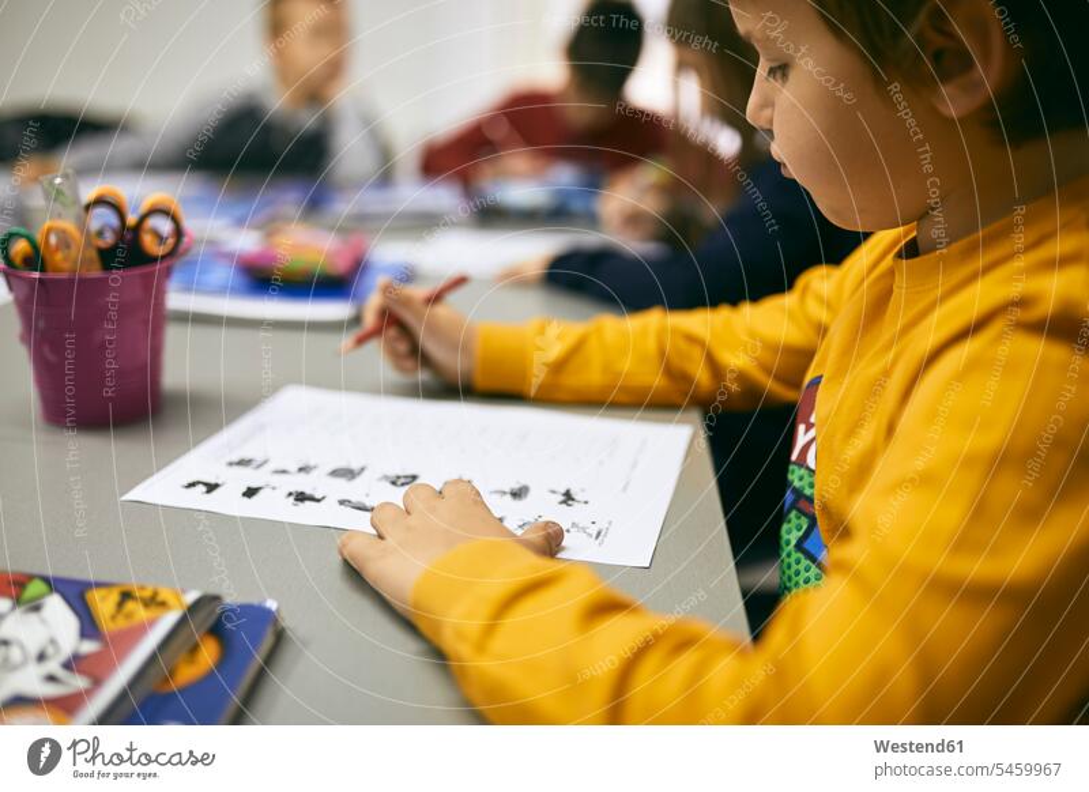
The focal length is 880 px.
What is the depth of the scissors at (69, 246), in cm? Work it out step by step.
Edges: (39, 250), (95, 250)
Real size parallel to the image plane ≈ 3.1 cm
Size in the image = 95 - 39 = 56 px
Distance from the camera = focal length * real size / size in the image = 880 * 3.1 / 56 = 48.7 cm
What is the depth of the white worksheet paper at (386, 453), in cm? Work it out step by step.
Edges: (167, 464), (665, 521)
Real size parallel to the image plane ≈ 27.4 cm
Size in the image = sqrt((665 - 167)^2 + (521 - 464)^2) = 501 px
Distance from the camera = focal length * real size / size in the image = 880 * 27.4 / 501 = 48.1 cm
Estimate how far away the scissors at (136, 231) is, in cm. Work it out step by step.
Edges: (89, 231), (186, 231)
Real size parallel to the image plane ≈ 5.6 cm
Size in the image = 186 - 89 = 97 px
Distance from the camera = focal length * real size / size in the image = 880 * 5.6 / 97 = 50.8 cm
